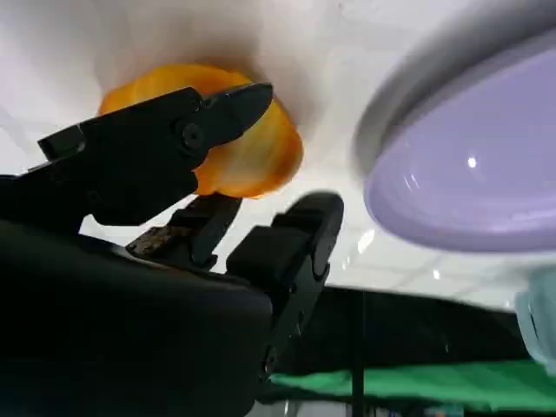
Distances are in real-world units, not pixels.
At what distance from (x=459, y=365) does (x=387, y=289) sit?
1.586 feet

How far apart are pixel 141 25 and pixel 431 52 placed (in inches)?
4.83

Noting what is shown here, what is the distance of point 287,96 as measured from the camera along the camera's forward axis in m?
0.171

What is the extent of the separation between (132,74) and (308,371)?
0.711 metres

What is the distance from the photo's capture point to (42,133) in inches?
8.38

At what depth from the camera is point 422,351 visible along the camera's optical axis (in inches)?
30.24

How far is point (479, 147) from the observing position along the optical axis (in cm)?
18.9

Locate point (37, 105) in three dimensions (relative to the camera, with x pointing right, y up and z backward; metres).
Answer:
(-0.136, 0.060, -0.191)

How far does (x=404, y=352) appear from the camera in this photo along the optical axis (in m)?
0.763

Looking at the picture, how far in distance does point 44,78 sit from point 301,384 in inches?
29.41

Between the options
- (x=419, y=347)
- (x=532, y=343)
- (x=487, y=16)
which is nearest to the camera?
(x=487, y=16)

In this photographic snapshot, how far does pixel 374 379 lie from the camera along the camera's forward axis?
2.501ft

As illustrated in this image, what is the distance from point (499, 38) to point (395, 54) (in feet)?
0.128

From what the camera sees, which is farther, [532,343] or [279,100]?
[532,343]

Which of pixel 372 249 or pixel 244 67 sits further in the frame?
pixel 372 249

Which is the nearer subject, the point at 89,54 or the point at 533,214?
the point at 89,54

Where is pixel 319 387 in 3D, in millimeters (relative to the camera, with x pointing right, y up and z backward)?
(92, -396, -758)

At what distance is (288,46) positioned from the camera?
14.6 centimetres

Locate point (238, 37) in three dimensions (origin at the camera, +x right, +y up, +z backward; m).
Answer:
(-0.017, 0.074, -0.144)

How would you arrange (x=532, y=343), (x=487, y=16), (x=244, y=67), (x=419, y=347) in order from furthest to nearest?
1. (x=419, y=347)
2. (x=532, y=343)
3. (x=244, y=67)
4. (x=487, y=16)

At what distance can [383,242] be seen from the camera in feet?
1.053

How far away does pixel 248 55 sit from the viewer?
0.151 m
